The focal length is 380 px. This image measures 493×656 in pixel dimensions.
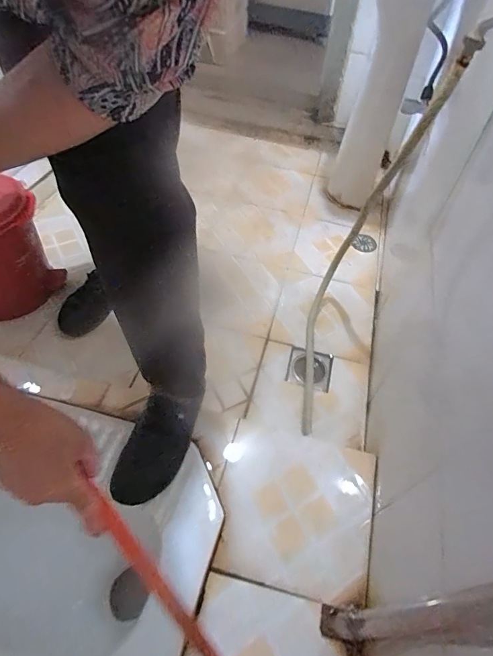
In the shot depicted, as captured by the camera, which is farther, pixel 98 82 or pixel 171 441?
pixel 171 441

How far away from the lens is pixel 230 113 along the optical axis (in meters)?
1.39

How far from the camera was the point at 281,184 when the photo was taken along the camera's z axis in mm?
1284

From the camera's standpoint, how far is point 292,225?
1.18m

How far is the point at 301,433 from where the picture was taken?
78.8 centimetres

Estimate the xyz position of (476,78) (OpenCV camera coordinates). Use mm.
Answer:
(409, -444, 648)

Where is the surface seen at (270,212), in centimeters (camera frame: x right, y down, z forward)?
(7.8, -37.1, 120.4)

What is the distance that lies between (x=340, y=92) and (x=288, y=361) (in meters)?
1.00

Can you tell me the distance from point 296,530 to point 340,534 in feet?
0.23

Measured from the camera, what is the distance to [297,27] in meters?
1.56

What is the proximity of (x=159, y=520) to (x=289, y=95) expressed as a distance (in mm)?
1528

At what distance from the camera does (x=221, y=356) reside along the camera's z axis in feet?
2.91

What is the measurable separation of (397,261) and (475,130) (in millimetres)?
431

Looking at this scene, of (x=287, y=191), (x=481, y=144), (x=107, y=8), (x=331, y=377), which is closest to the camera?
(x=107, y=8)

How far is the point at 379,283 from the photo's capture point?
42.16 inches

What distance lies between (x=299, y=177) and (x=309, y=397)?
0.83 meters

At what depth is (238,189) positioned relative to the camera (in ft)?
4.03

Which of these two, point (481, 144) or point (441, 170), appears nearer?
point (481, 144)

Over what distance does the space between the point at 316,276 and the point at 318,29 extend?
125.8cm

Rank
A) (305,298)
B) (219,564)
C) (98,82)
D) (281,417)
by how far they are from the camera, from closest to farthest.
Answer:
(98,82) → (219,564) → (281,417) → (305,298)

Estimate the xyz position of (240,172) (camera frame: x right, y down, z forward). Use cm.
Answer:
(-2.0, -52.7, 127.2)

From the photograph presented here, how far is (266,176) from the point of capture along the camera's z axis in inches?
51.07

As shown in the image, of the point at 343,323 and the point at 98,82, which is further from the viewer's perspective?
the point at 343,323
